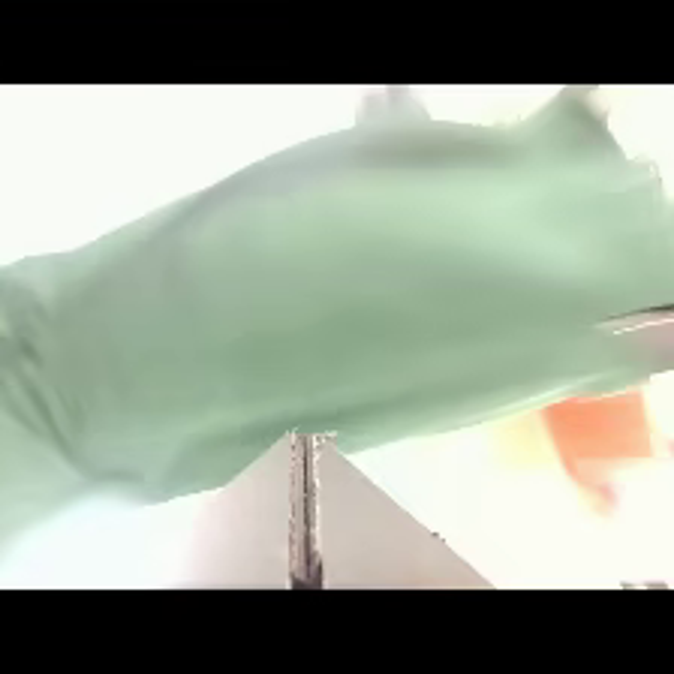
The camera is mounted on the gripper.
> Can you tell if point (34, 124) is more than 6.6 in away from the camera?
Yes.
